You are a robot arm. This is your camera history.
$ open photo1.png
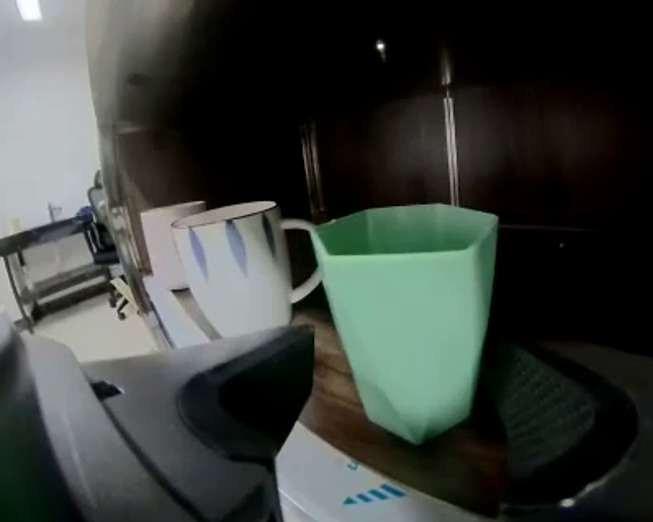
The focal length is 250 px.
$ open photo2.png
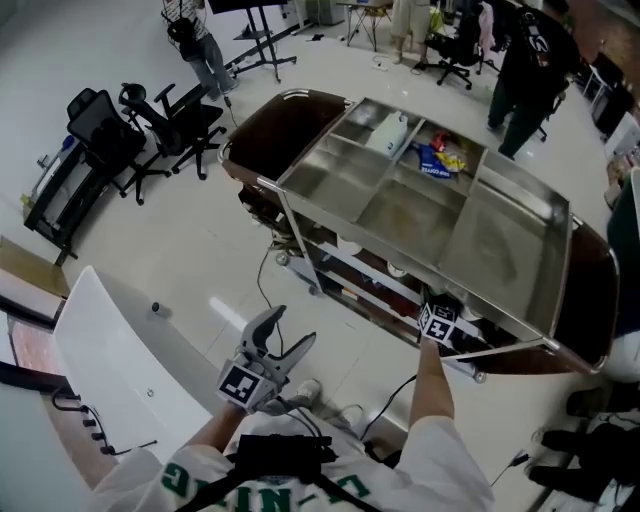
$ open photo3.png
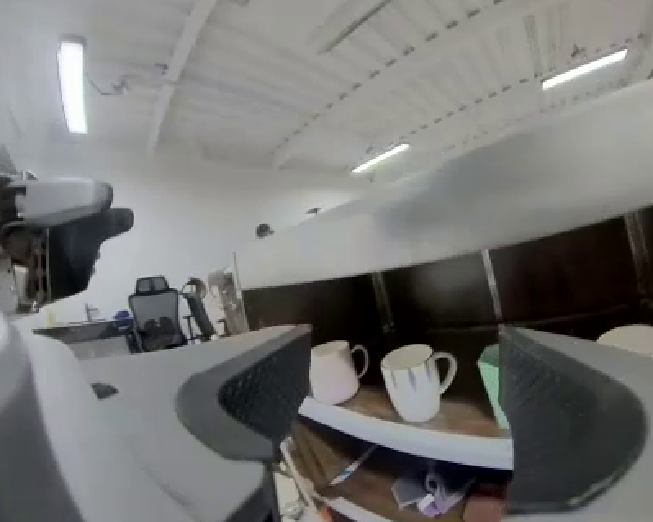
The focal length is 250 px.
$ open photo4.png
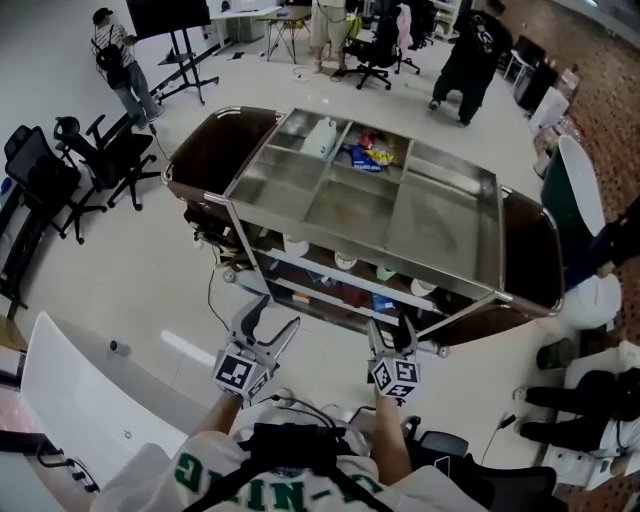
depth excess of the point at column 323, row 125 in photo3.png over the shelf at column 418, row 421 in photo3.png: 2.702 m
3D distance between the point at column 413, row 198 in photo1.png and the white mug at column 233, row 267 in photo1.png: 0.381 m
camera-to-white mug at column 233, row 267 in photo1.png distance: 0.162 m
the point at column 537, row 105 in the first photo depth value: 0.214 m
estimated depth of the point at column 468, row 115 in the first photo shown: 0.297 m
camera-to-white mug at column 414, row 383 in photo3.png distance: 0.302 m
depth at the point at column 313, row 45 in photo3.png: 1.494 m
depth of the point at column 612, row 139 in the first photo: 0.155 m
